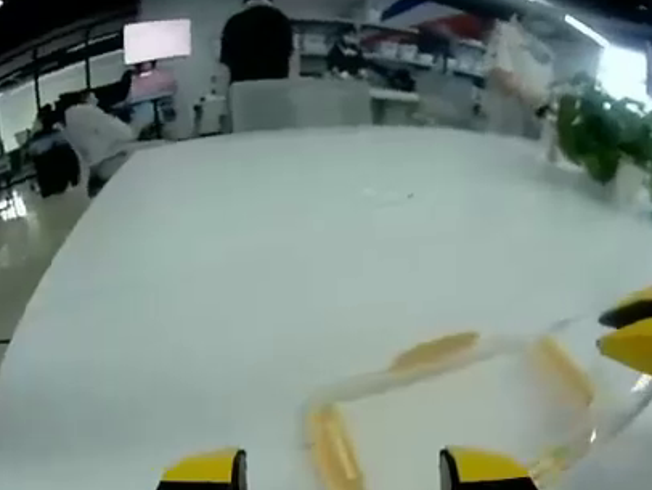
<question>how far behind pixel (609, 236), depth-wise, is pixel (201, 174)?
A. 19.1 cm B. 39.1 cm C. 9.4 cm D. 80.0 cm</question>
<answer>A</answer>
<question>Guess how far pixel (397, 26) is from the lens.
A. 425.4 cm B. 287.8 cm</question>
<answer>A</answer>
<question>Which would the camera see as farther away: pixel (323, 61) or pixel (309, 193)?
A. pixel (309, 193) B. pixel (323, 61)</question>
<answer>B</answer>
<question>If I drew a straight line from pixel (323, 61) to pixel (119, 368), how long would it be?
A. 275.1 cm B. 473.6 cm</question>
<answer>B</answer>
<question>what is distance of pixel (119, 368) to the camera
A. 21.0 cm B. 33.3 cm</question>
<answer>A</answer>
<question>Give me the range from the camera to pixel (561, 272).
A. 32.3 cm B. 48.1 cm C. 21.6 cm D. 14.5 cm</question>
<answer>A</answer>
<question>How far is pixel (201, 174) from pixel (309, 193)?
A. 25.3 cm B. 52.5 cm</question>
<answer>A</answer>
